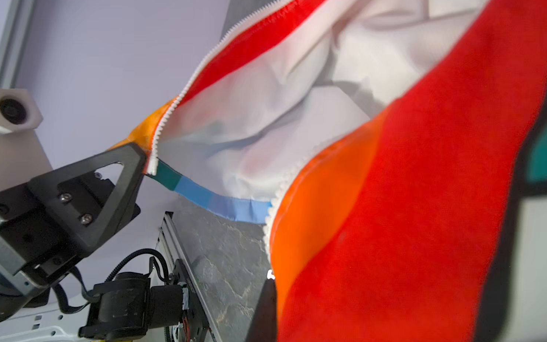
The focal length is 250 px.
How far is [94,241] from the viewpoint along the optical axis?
200mm

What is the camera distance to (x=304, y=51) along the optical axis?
0.23 m

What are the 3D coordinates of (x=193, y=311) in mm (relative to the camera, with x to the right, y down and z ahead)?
(-135, 222, 447)

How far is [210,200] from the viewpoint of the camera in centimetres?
24.7

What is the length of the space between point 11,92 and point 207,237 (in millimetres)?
339

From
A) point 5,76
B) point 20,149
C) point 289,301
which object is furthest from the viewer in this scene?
point 5,76

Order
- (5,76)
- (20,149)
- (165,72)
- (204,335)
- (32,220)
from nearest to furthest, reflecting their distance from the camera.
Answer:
(32,220), (20,149), (204,335), (5,76), (165,72)

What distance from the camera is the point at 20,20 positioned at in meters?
0.49

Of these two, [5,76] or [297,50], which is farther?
[5,76]

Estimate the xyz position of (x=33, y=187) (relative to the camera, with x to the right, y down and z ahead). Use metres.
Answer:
(-0.176, 0.011, 0.188)

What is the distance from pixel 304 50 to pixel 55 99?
62.3 cm

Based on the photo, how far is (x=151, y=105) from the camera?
661 millimetres

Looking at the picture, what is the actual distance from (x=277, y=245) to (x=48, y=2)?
0.73 meters

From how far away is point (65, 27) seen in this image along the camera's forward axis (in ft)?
1.78

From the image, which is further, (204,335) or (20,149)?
(204,335)

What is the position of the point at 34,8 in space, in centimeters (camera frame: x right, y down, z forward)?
(-49.5, -31.7, 50.5)

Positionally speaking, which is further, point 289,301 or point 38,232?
point 38,232

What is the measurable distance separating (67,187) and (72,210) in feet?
0.06

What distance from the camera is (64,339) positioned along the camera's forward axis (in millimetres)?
385

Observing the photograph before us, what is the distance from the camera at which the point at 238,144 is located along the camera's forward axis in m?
0.25

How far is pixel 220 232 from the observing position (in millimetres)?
438

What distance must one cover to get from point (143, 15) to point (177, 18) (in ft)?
0.26

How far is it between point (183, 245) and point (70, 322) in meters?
0.22
